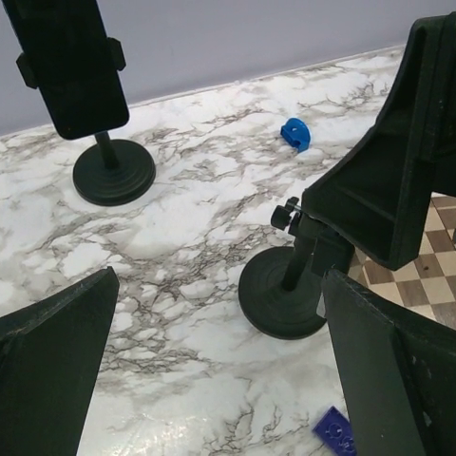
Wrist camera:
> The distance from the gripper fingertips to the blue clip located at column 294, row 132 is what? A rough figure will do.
Around 45cm.
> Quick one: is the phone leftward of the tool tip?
Yes.
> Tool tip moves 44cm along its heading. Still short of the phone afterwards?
No.
